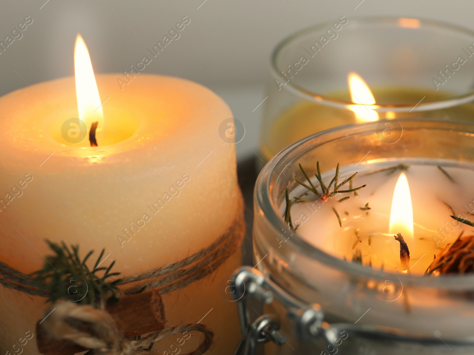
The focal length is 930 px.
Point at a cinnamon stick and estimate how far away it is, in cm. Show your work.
Position in the image: (123, 317)
Edge pixels: (39, 350), (162, 305)
Span in the image = sqrt((162 - 39)^2 + (350 - 305)^2) = 131 px
Physical span ≈ 3.1 cm
Depth = focal length * physical span / span in the image = 930 * 3.1 / 131 = 22.0 cm
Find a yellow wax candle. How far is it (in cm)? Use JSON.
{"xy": [337, 117], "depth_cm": 29.7}
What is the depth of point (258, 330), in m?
0.21
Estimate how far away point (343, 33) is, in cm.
35.5
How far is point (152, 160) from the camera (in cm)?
22.1
